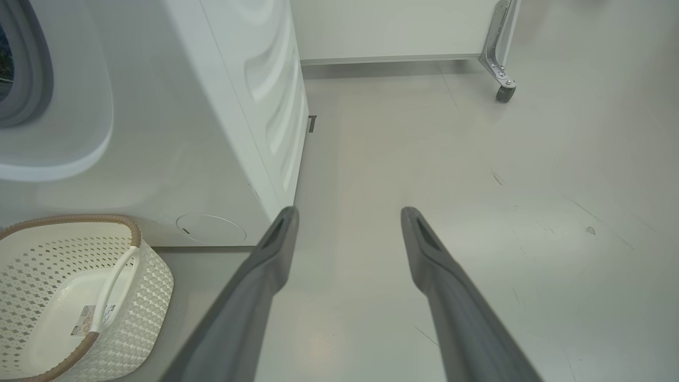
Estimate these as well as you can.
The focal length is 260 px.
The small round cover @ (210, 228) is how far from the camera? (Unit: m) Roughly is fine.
0.41 metres
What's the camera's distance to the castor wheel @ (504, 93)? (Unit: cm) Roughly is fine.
70 centimetres
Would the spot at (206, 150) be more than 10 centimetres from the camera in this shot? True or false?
True
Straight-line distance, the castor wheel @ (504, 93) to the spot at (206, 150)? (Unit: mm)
758 millimetres
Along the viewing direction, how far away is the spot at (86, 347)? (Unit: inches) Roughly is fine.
10 inches
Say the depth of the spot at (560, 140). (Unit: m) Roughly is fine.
0.61 metres
